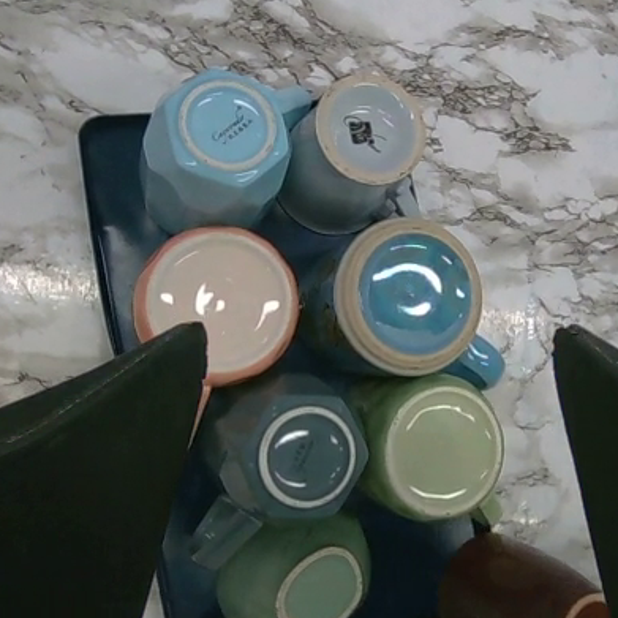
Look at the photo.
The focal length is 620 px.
Which direction in the picture, right or left, would the brown mug at x=503, y=585 travel if it were pushed directly away from the gripper? Answer: right
Is a rightward sweep from the image centre the one that risks meeting the brown mug at x=503, y=585? Answer: yes
